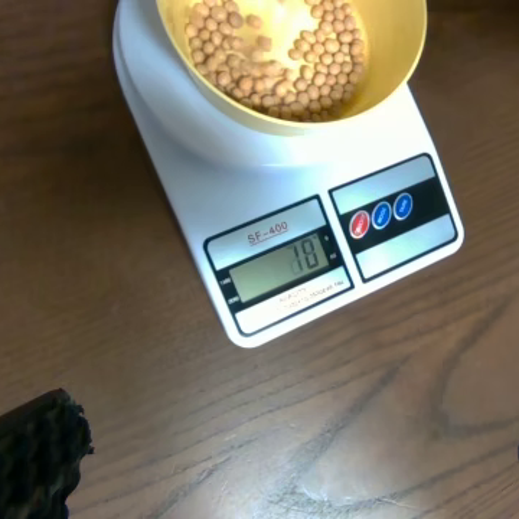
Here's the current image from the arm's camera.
(1) Could you work out the full three-part move from my fingertips to the pale yellow bowl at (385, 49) (centimeters)? Tell me briefly.
Solution: Shift 3.9 cm right, 6.4 cm up and 18.5 cm forward.
(2) Does the end effector have to travel left to line up with the display? (Y/N)
Solution: Y
(3) whats the distance gripper tips -> the white kitchen scale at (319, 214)
Answer in centimeters. Tell me briefly.
Solution: About 17.0 cm straight-line.
(4) How far to go forward till I'm level with the display (centimeters)? Tell me briefly.
Solution: I'd say 15.1 cm.
